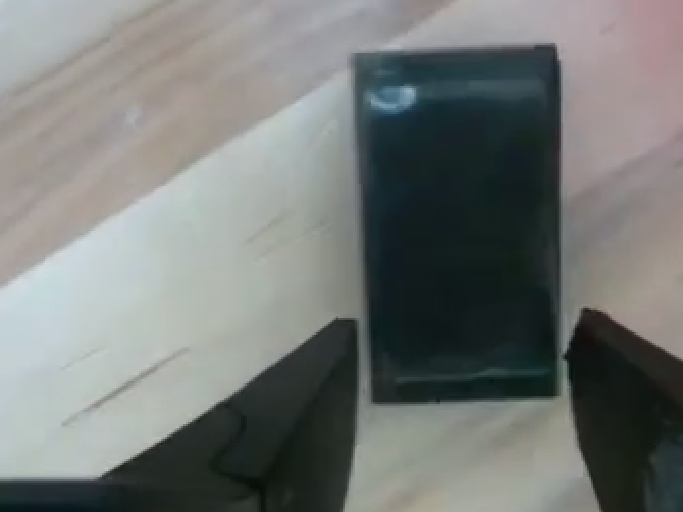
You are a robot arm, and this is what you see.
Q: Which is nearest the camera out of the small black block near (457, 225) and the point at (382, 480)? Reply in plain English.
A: The small black block near (457, 225).
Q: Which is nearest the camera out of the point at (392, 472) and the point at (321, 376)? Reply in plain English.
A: The point at (321, 376).
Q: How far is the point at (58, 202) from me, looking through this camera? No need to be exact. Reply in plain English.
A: It's about 128 millimeters away.
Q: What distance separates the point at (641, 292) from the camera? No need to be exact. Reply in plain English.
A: The camera is 125 millimeters from the point at (641, 292).
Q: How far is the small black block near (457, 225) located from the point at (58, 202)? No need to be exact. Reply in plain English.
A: Around 75 millimeters, point to point.
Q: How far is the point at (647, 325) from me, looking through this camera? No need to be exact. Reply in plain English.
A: 126 millimeters, roughly.
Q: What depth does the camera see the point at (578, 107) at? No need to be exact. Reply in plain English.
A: Around 119 millimeters.
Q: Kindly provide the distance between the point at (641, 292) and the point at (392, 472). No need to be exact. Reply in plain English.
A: Straight line: 61 millimeters.
